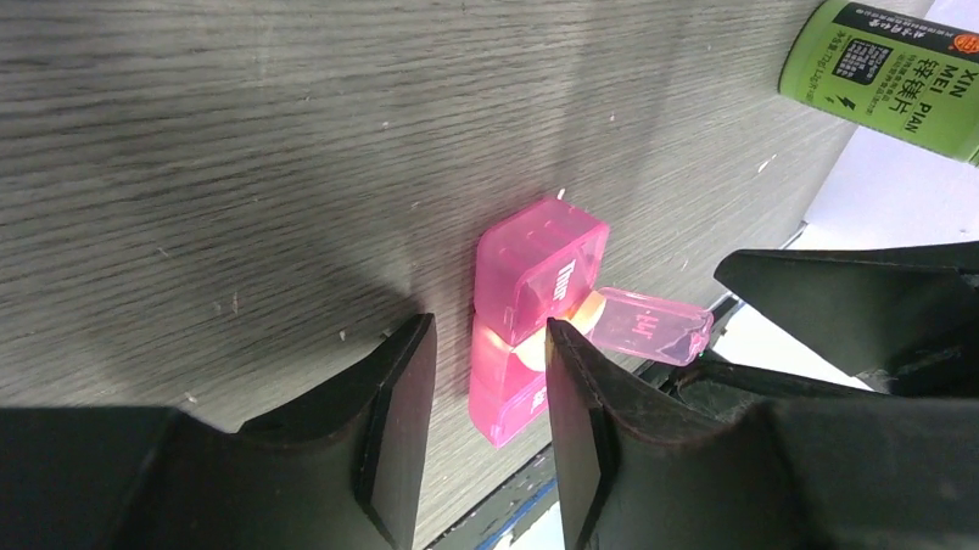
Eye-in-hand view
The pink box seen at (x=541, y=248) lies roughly 2.8 centimeters from the fingertips.
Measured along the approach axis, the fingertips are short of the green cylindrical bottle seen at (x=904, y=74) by 12.3 centimeters.
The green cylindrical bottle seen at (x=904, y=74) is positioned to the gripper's right.
